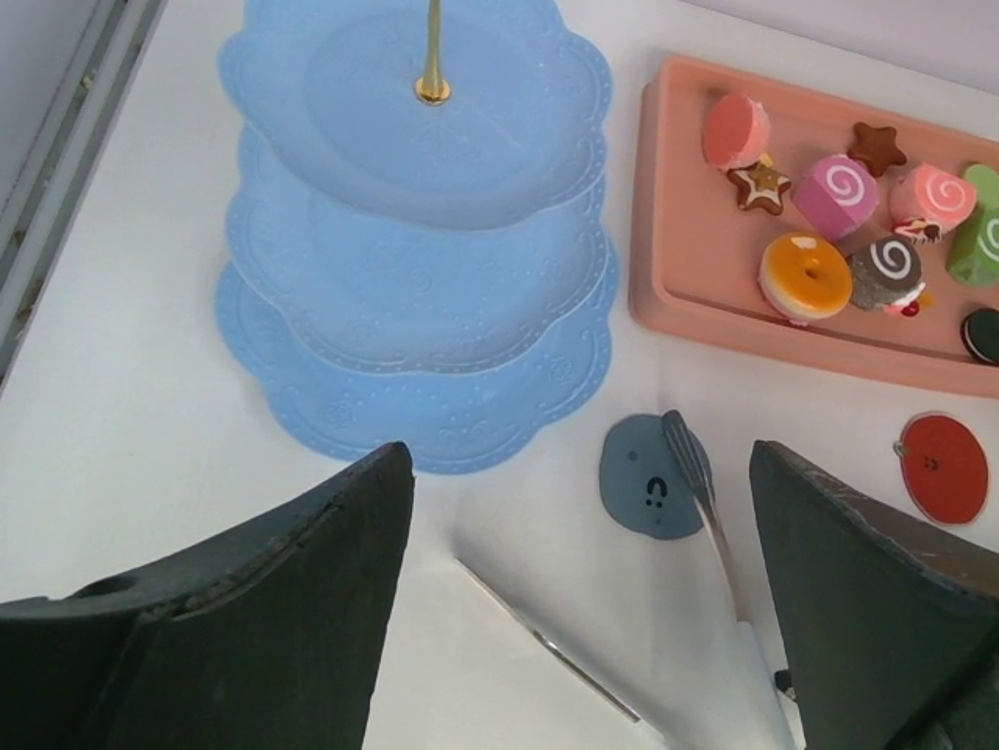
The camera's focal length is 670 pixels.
Which would use up more space in a suitcase: the pink tray at [698, 241] or the orange-topped pastry at [803, 264]? the pink tray
Which vertical edge of the picture, right or left, is nearest to the pink tray at [698, 241]? right
Would the gripper need to open wider for the orange-topped pastry at [803, 264] than for the pink tray at [698, 241]? no
Going by the picture, should the orange-topped pastry at [803, 264] be shifted left or right to make it more off-centre? right
